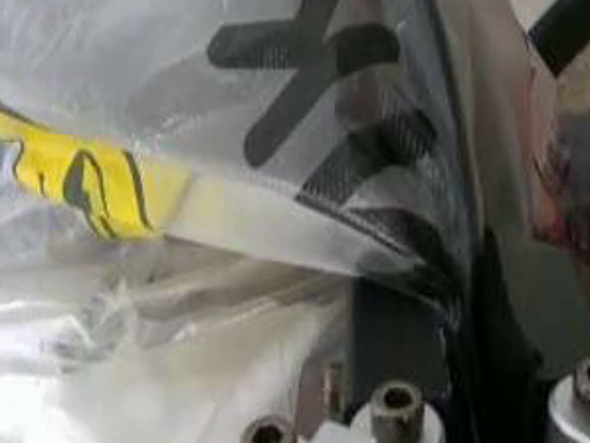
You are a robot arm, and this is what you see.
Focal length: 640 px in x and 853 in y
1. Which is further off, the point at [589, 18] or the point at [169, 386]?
The point at [589, 18].
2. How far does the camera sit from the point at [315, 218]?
10.7 centimetres.
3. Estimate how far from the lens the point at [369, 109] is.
10.5 centimetres.
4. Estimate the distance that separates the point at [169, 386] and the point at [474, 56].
9.0 centimetres.
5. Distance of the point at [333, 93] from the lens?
10.6 centimetres.
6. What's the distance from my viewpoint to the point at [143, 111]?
12.1 centimetres.
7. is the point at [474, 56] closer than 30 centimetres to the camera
Yes.
